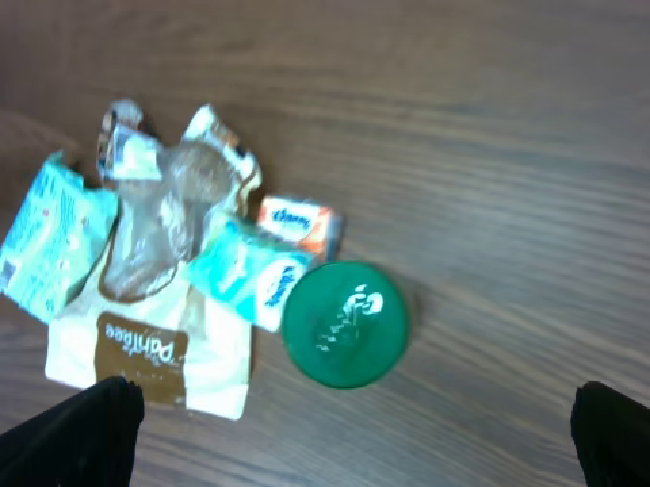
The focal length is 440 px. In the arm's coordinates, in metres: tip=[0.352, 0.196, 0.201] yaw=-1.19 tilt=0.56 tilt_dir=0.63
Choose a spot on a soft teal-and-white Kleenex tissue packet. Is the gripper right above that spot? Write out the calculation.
Soft teal-and-white Kleenex tissue packet: at (53, 244)
Going straight down, the gripper lands at: (405, 341)
Offset right in the image ≈ -0.267 m
Offset up in the image ≈ 0.059 m
Image right, in the arm's axes = (cos(yaw), sin(yaw)) = (cos(-1.19), sin(-1.19)) = (0.372, -0.928)
Image up, in the arm's axes = (-sin(yaw), cos(yaw)) = (0.928, 0.372)
Move = offset right × image right + offset up × image up = -0.267 × (0.372, -0.928) + 0.059 × (0.928, 0.372) = (-0.045, 0.270) m
Target = tip + move = (0.352, 0.196) + (-0.045, 0.270) = (0.307, 0.466) m
Distance to move = √((-0.045)² + 0.270²) = 0.274 m
Lined up (within 0.02 m)? 0.274 ≥ 0.02, so no
